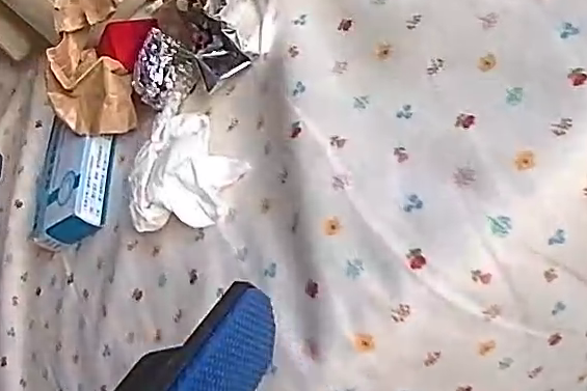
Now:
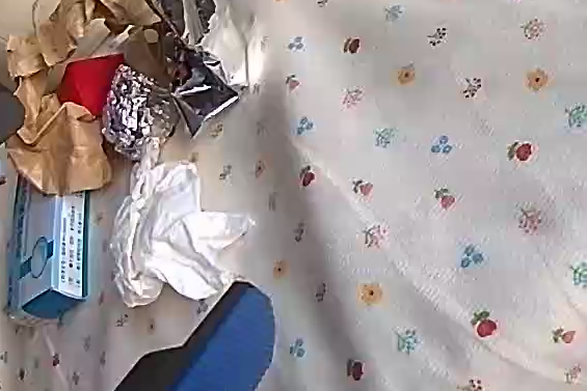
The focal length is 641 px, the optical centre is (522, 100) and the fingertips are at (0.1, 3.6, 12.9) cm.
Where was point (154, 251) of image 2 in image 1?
[165, 184]
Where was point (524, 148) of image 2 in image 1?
[468, 119]
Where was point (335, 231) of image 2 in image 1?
[311, 176]
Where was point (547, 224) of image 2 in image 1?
[476, 181]
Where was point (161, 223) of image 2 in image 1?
[173, 161]
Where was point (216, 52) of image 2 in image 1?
[234, 22]
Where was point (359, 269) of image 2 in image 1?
[326, 206]
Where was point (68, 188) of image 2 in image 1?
[97, 130]
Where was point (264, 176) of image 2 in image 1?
[263, 129]
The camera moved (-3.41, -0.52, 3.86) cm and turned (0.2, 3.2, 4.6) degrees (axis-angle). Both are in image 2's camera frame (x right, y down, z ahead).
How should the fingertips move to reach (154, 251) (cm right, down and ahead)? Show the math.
Same point in image 1: (165, 184)
Lens distortion: too large to triangulate
Depth ≈ 22.3 cm
Right of the camera ≈ -14.9 cm
Down from the camera ≈ 6.1 cm
From the fingertips = (right, down, depth) − fingertips = (-14.9, 6.1, 22.3) − (0.1, 3.6, 12.9) = (-15.0, 2.5, 9.4) cm
If I closed now, would that point be between the fingertips? no
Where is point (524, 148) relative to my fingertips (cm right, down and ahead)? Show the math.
Same point in image 1: (468, 119)
Lens distortion: small
Without the rotation = (468, 119) rotated by (-0.2, -3.2, -4.6) degrees = (434, 127)
Shift in x = 434 − 524 = -90 px
Pixels from centre = 434 − 522 = -88 px
Depth = (focal length × move right − pixels from centre × move ahead) / shift = (641 × (-3.41) − (-88) × 3.86) / (-90) = (-2185.81 − (-339.68)) / (-90) = -1846.13 / (-90) = 20.5 cm
Right of the camera = (x − centre x) × depth / focal length = (524 − 522) × 20.5 / 641 = 0.1 cm
Down from the camera = (y − centre y) × depth / focal length = (148 − 100) × 20.5 / 641 = 1.5 cm
From the fingertips = (right, down, depth) − fingertips = (0.1, 1.5, 20.5) − (0.1, 3.6, 12.9) = (0.0, -2.1, 7.6) cm
If I closed now, would that point be between the fingertips? no
